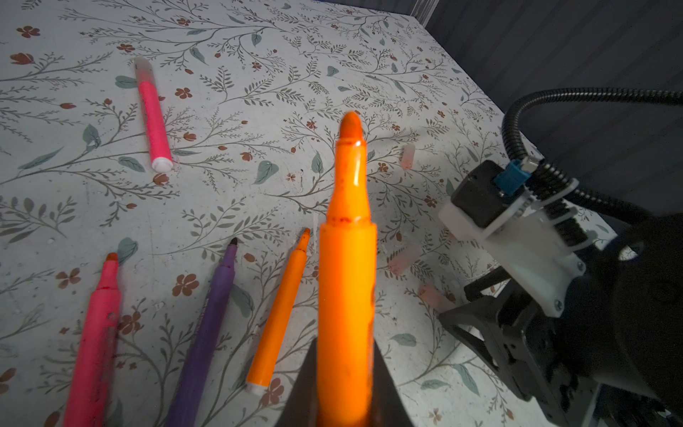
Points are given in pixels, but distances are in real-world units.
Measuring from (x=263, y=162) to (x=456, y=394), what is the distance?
0.898 ft

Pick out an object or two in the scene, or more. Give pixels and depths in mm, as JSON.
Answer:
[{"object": "capped pink pen", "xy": [153, 122], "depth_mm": 219}, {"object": "slim orange pen", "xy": [280, 310], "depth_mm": 182}, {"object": "table", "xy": [229, 177], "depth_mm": 233}, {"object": "purple pen", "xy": [211, 325], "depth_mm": 163}]

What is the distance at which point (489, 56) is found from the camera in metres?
0.59

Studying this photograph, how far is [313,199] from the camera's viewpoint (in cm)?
25.4

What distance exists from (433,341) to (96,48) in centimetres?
44.1

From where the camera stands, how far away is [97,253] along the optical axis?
170mm

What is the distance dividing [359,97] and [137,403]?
390mm

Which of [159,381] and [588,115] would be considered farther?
[588,115]

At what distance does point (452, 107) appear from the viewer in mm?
466

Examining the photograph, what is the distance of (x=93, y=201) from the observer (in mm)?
184

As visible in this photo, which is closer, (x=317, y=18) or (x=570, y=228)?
(x=570, y=228)

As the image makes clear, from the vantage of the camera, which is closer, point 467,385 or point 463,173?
point 467,385

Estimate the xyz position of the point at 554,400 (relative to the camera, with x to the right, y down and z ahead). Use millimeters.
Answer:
(123, 101, 138)

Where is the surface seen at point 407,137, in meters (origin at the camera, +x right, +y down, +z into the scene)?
(0.101, -0.108, 0.367)

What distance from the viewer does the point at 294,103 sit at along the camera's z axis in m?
0.32

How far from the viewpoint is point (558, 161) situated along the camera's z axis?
0.53 m

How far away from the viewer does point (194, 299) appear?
177 millimetres

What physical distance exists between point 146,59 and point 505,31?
69.2cm
